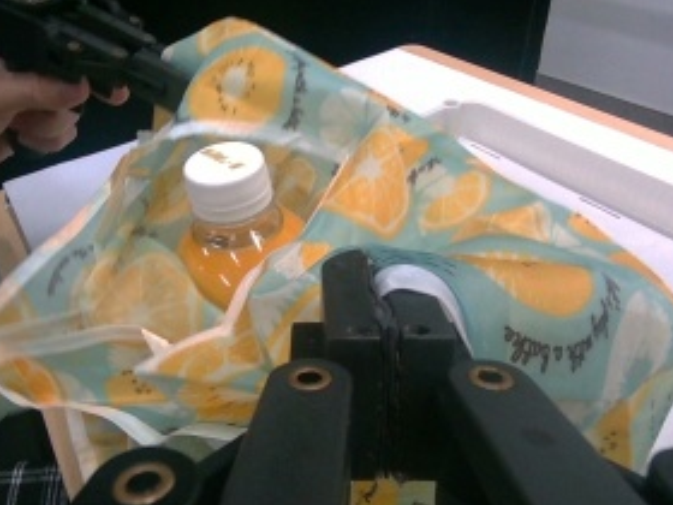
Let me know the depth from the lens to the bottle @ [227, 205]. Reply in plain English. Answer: The bottle @ [227, 205] lies at roughly 18.2 cm from the camera.
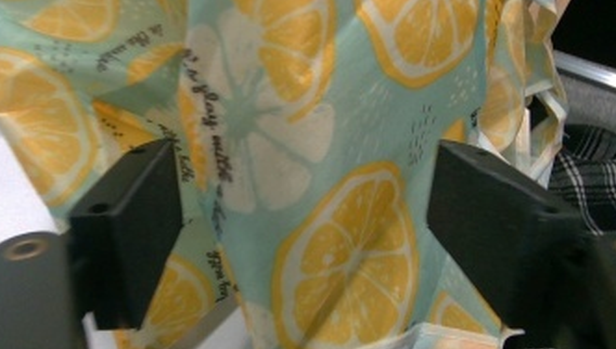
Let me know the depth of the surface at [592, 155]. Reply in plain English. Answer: The surface at [592, 155] lies at roughly 35.6 cm from the camera.
